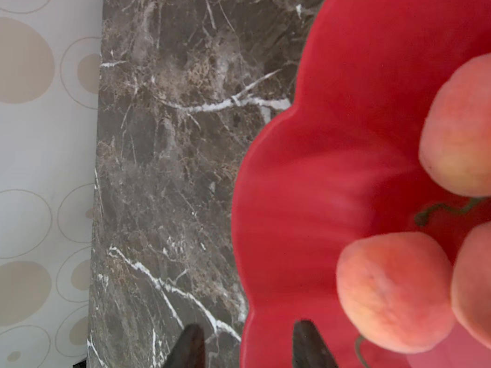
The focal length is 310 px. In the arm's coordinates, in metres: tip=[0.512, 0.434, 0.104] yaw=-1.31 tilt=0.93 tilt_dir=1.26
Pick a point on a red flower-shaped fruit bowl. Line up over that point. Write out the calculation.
Red flower-shaped fruit bowl: at (359, 27)
Where the gripper would land: (331, 299)
Offset right in the picture ≈ 0.015 m
Offset up in the picture ≈ 0.093 m
Picture right, in the arm's axes = (cos(yaw), sin(yaw)) = (cos(-1.31), sin(-1.31)) = (0.258, -0.966)
Picture up, in the arm's axes = (-sin(yaw), cos(yaw)) = (0.966, 0.258)
Move = offset right * picture right + offset up * picture up = 0.015 * (0.258, -0.966) + 0.093 * (0.966, 0.258) = (0.094, 0.010) m
Target = tip + move = (0.512, 0.434) + (0.094, 0.010) = (0.606, 0.444) m
Distance to move = sqrt(0.094^2 + 0.010^2) = 0.095 m
Lined up before moving (within 0.02 m)? 0.095 >= 0.02, so no
